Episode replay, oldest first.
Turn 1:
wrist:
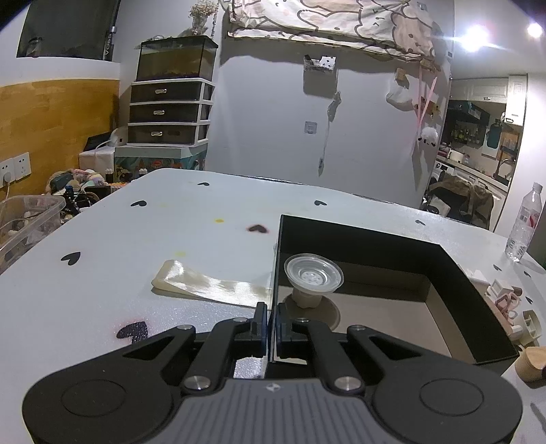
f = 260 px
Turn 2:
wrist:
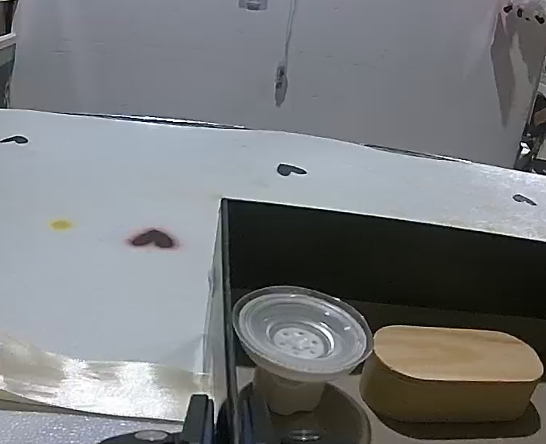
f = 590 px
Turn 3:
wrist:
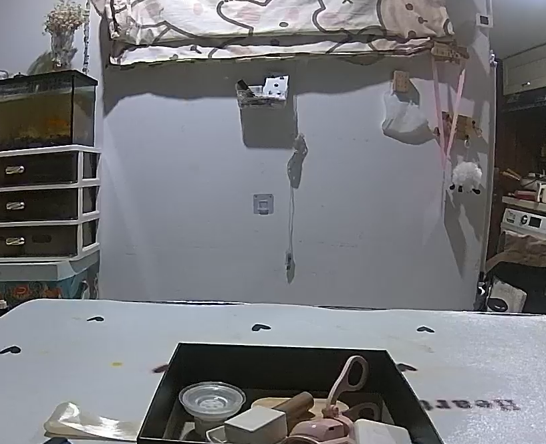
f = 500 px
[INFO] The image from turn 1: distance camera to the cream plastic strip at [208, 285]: 24 cm
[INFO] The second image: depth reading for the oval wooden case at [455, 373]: 23 cm
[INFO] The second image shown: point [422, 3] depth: 113 cm
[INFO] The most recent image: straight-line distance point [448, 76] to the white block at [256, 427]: 126 cm
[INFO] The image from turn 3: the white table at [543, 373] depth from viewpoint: 57 cm
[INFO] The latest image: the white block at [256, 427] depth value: 34 cm
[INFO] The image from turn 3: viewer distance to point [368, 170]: 137 cm
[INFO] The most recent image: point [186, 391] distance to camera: 41 cm
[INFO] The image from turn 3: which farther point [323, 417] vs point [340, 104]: point [340, 104]
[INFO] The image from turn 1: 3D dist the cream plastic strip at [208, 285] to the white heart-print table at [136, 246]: 12 cm
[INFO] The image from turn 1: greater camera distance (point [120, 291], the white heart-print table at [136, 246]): the white heart-print table at [136, 246]
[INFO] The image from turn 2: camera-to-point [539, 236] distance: 49 cm
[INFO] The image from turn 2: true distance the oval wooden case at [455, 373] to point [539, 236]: 30 cm
